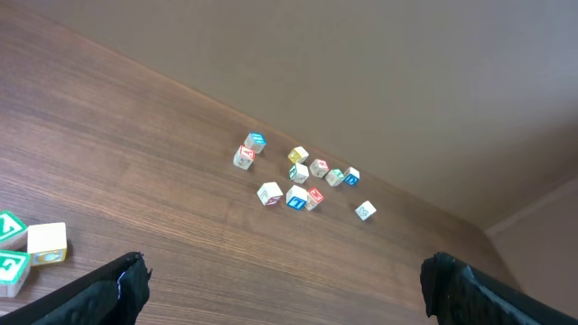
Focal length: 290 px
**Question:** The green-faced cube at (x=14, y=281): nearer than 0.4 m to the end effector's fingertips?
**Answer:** Yes.

